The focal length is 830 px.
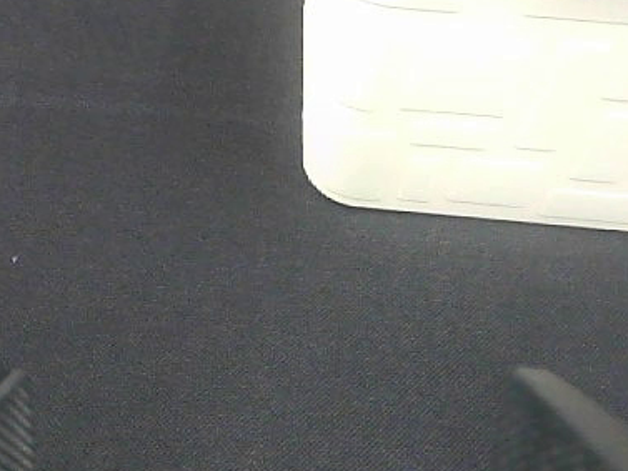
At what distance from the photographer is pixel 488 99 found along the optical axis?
372 mm

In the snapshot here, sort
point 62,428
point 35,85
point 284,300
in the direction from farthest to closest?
point 35,85, point 284,300, point 62,428

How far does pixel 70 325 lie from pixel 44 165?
106 millimetres

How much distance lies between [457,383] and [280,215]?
0.128 metres

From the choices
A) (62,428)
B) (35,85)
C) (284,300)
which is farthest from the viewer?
(35,85)

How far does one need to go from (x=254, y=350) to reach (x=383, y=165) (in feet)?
0.368

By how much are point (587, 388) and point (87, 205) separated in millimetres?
267

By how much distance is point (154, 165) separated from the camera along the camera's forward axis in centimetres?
46.3

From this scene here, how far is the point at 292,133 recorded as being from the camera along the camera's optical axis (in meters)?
0.486

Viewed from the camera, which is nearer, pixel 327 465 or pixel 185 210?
pixel 327 465

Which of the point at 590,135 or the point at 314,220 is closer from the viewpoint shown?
the point at 590,135

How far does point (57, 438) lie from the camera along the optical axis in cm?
36.6

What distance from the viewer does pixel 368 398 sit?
0.390 metres

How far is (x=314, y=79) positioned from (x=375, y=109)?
33 millimetres

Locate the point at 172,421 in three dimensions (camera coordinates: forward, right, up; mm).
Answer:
(375, -64, -84)

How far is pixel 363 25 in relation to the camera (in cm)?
34.2

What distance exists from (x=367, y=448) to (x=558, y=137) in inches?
6.56

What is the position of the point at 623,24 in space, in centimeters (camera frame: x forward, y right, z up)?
(33.2, 12.0, 8.2)

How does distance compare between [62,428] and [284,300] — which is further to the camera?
[284,300]

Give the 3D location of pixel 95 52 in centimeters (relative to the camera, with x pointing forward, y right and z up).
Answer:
(51.4, -13.7, 11.5)

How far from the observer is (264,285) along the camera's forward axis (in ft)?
1.386

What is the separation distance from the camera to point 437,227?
0.453 m

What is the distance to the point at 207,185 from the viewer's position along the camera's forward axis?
458 mm
